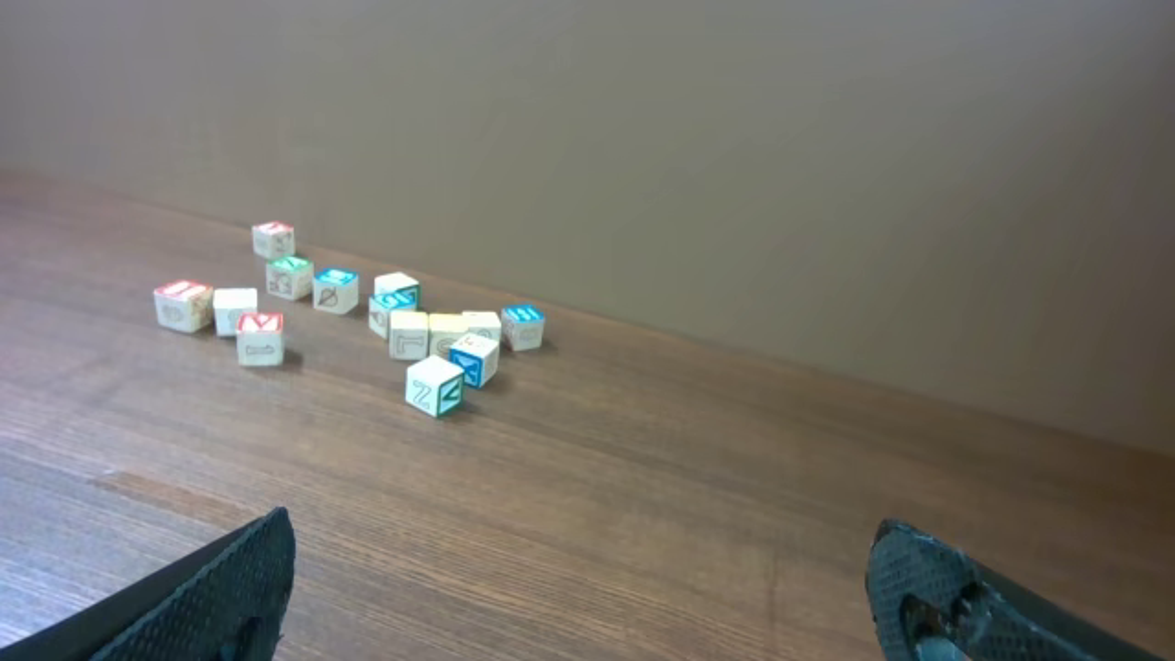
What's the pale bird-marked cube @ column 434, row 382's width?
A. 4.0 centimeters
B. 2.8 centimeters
A
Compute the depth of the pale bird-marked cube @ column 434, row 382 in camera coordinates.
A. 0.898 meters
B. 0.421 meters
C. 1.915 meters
B
